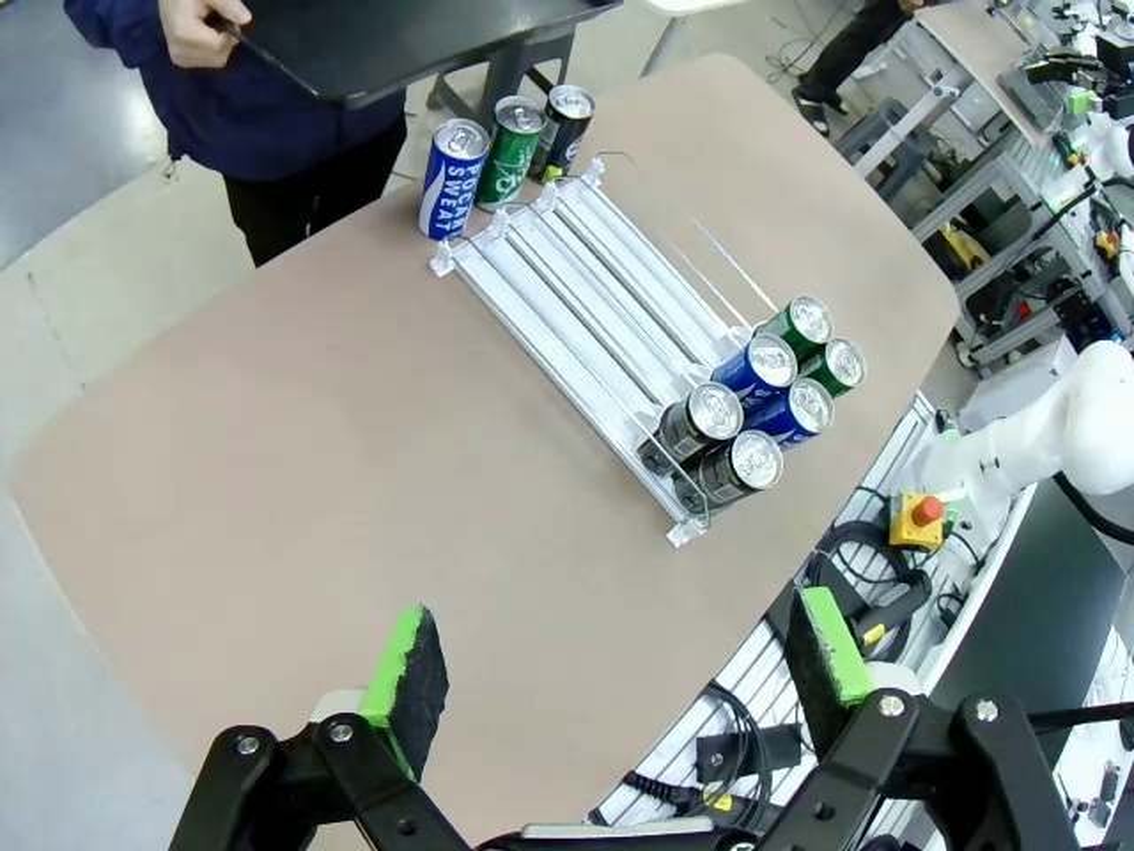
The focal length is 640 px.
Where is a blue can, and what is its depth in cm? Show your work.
Position in the image: (762, 371)
Opposite edges: (740, 350), (778, 395)
Apparent size = √((778 − 740)² + (395 − 350)²) = 59 px
Actual size ≈ 5.2 cm
Depth = focal length × actual size ÷ apparent size = 640 × 5.2 ÷ 59 = 56.4 cm
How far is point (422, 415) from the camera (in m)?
0.583
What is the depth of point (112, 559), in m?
0.455
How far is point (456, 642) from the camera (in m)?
0.529
